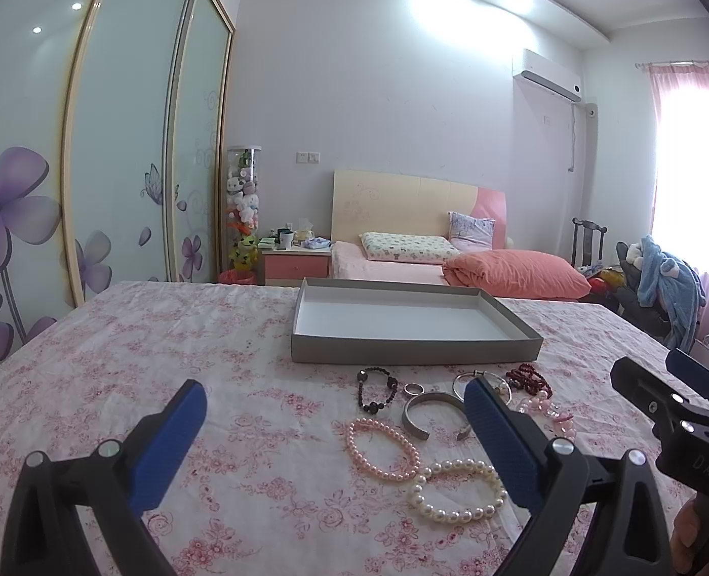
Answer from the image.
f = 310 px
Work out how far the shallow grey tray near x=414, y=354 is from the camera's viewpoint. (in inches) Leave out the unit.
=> 13.5
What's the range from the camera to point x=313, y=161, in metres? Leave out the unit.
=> 2.222
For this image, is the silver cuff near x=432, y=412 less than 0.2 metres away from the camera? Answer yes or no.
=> no
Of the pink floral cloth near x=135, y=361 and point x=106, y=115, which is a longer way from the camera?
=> point x=106, y=115
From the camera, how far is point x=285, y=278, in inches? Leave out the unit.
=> 83.1
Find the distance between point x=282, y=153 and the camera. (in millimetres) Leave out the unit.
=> 2165
